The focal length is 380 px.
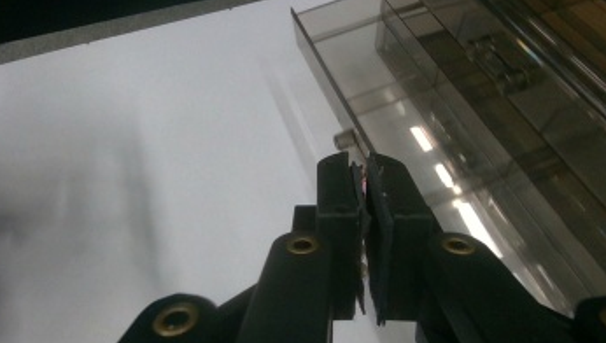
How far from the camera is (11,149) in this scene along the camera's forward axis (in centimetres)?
27.6

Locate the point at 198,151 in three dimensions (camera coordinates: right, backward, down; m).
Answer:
(-0.071, -0.265, -0.014)

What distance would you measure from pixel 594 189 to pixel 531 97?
4.9 cm

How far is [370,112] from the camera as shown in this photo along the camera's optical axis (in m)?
0.275

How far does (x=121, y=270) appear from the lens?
0.225 metres

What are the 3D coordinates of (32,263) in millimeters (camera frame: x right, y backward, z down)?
(-159, -231, 54)

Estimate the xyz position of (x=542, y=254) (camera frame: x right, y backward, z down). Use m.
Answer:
(0.127, -0.196, 0.044)

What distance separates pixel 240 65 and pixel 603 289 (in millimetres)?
272

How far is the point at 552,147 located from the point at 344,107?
0.333 ft

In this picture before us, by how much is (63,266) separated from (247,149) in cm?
12.9

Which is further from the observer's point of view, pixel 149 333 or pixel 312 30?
pixel 312 30

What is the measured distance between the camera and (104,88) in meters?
0.302

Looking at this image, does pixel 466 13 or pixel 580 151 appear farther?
pixel 466 13

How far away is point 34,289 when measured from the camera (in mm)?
222

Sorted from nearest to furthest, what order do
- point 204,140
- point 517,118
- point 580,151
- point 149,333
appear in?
point 149,333, point 580,151, point 517,118, point 204,140

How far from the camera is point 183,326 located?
0.190 ft

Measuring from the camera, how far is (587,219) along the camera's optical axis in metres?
0.164

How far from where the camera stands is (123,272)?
0.224 metres

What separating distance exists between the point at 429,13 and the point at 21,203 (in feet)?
0.930

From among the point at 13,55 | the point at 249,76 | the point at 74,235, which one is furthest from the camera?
the point at 13,55

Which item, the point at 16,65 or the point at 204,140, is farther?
the point at 16,65

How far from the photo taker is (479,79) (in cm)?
20.0

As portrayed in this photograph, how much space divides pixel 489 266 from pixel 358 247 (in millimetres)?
25
